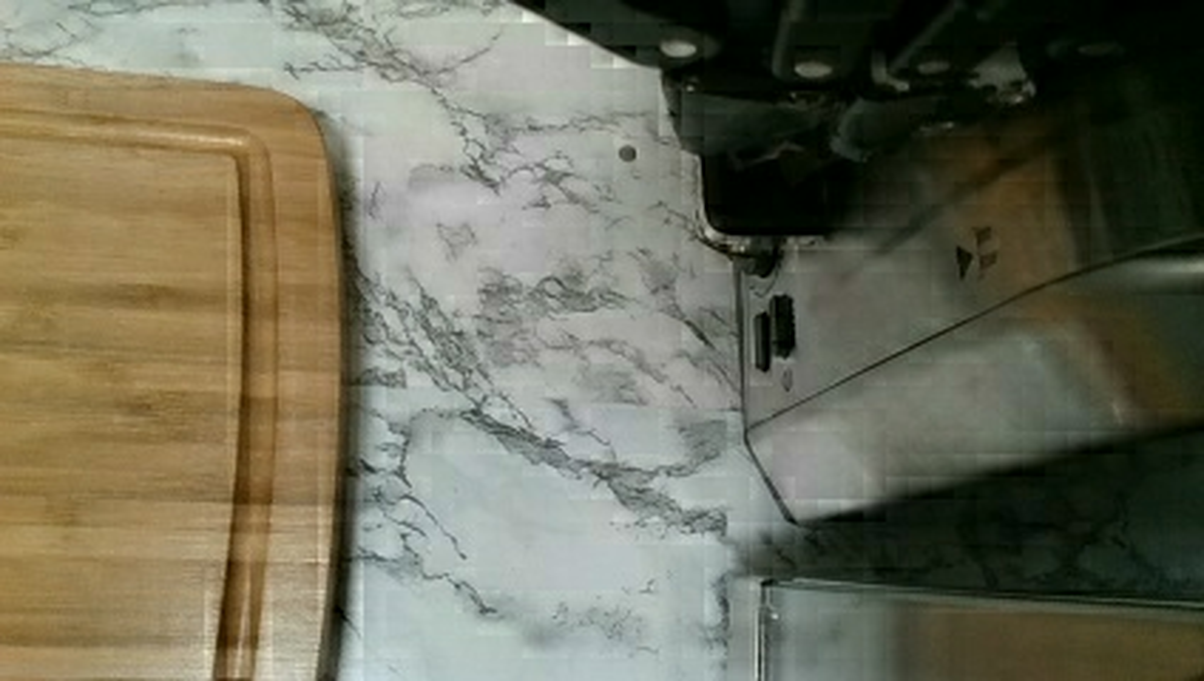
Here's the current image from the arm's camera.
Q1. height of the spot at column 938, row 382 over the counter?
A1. 4.8 in

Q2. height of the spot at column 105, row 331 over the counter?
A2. 0.7 in

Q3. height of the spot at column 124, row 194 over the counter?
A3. 0.8 in

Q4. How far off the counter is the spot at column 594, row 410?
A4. 0.0 in

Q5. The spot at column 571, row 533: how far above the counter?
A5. 0.0 in

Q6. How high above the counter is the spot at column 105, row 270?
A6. 0.7 in

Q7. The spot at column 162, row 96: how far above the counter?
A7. 0.8 in

